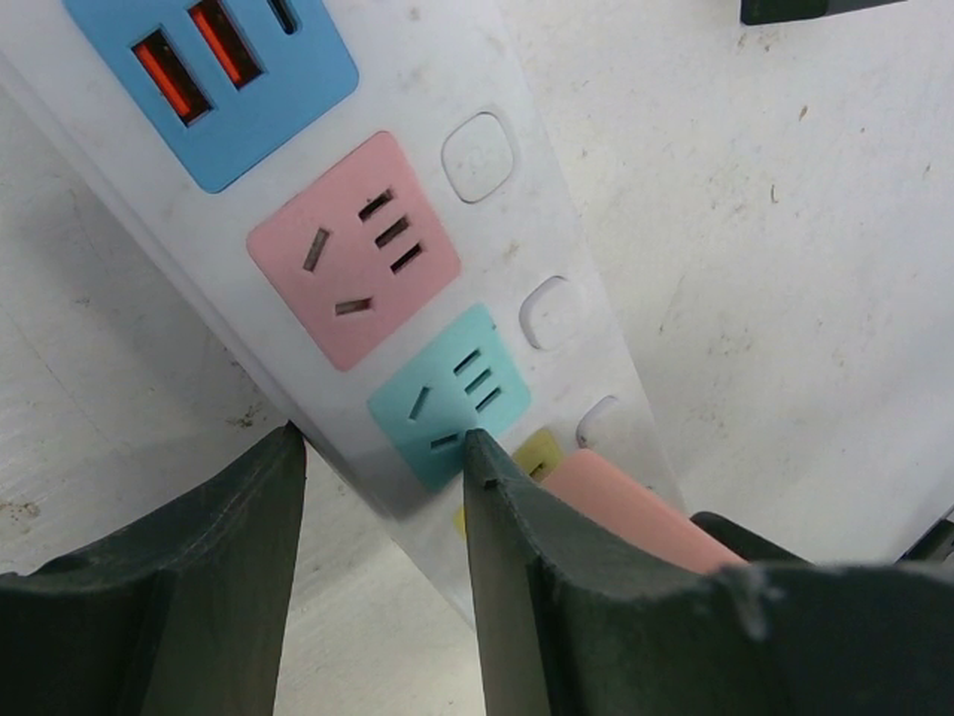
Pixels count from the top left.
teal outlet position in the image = <450, 394>
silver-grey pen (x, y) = no silver-grey pen in this image
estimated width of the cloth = cloth not found
